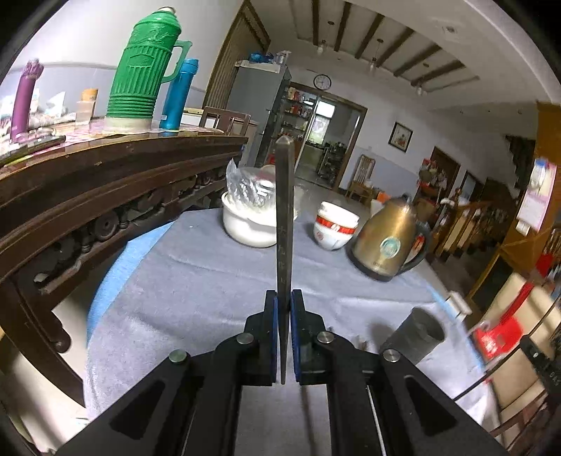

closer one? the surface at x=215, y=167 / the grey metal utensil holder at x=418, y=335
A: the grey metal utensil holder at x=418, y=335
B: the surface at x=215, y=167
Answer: A: the grey metal utensil holder at x=418, y=335
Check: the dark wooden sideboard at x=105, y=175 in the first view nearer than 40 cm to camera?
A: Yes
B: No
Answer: A: Yes
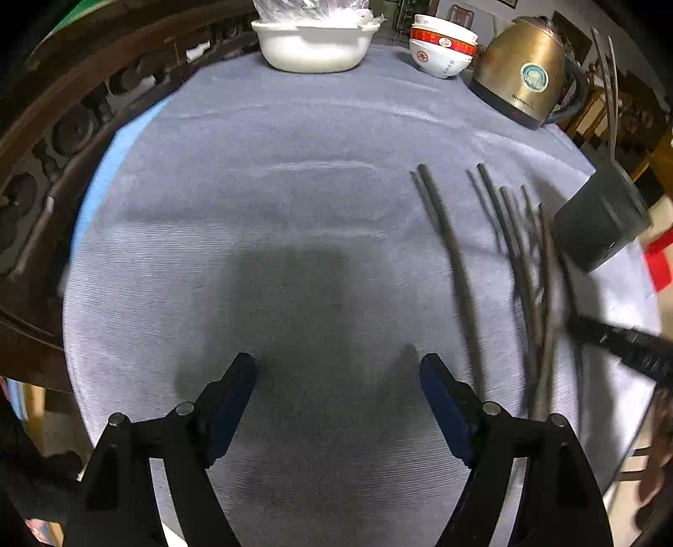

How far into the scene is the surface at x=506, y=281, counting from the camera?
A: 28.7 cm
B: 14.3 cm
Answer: B: 14.3 cm
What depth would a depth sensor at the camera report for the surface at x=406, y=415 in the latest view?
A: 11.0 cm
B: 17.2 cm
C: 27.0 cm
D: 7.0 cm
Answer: A: 11.0 cm
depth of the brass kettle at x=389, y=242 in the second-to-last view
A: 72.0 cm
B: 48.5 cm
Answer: B: 48.5 cm
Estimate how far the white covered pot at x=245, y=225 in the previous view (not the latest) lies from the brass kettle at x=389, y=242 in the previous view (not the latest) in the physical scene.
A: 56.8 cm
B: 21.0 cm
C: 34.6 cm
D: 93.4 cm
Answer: C: 34.6 cm
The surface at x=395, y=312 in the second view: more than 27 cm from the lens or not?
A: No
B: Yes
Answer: A: No
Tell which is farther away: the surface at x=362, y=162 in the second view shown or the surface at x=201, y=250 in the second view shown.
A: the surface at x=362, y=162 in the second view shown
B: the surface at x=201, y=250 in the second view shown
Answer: A: the surface at x=362, y=162 in the second view shown
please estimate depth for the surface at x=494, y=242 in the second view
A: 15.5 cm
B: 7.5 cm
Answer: A: 15.5 cm
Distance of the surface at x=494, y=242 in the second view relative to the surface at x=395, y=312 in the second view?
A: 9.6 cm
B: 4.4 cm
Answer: A: 9.6 cm
